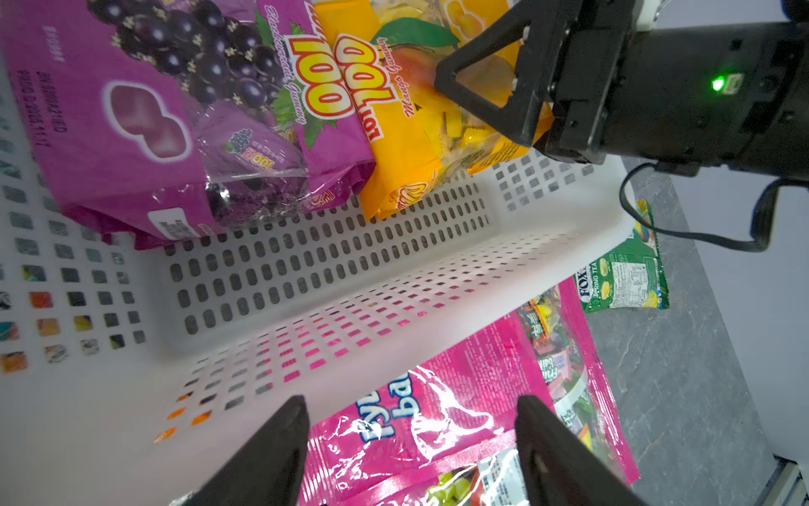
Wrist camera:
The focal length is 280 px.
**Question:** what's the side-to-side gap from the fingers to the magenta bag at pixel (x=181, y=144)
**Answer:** 10.8 centimeters to the left.

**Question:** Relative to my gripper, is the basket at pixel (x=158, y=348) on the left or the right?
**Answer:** Left.

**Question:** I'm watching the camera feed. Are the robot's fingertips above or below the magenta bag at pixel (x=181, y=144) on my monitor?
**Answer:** Below.

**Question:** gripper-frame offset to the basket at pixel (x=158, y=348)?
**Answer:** 13.8 centimeters to the left, 2.9 centimeters down, 5.5 centimeters forward.

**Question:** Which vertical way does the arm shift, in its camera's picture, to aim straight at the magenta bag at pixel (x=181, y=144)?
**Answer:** Up.

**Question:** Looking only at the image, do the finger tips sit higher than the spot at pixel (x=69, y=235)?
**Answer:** No.

